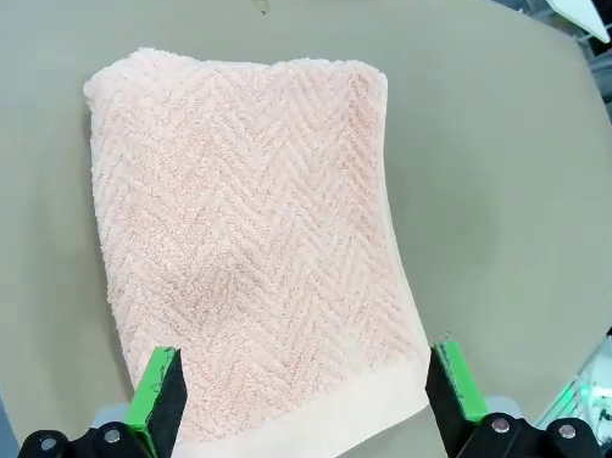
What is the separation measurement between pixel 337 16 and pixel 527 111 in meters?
0.357

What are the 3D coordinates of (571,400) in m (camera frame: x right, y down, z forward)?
(0.566, 0.365, 0.775)

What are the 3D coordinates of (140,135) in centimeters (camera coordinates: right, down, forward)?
(-10.1, -5.7, 25.4)

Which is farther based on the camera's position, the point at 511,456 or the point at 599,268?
the point at 599,268

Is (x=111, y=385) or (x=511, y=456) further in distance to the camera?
(x=111, y=385)

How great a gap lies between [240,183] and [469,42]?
1.437ft

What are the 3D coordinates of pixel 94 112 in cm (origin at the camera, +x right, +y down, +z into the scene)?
(-13.2, -7.3, 24.8)

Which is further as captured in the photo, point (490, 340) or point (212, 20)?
point (490, 340)

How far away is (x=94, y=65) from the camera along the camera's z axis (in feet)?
0.886

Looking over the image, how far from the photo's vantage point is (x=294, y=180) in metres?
0.312

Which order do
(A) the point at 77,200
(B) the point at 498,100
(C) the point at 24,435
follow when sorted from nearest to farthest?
(C) the point at 24,435 < (A) the point at 77,200 < (B) the point at 498,100

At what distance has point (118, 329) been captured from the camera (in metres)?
0.239

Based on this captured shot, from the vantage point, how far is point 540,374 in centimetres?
47.8

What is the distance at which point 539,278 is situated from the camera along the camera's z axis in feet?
1.680

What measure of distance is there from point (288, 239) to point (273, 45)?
0.175 m

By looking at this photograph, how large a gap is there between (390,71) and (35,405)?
42.5 centimetres

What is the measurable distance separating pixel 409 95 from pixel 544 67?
436 mm

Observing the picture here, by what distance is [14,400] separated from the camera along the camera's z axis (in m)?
0.203

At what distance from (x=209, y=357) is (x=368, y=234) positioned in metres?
0.153

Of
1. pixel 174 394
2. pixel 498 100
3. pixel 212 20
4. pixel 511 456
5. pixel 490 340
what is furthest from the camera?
pixel 498 100

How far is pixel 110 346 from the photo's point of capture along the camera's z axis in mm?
243

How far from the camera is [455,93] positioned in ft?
1.612

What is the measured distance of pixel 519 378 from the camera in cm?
45.2
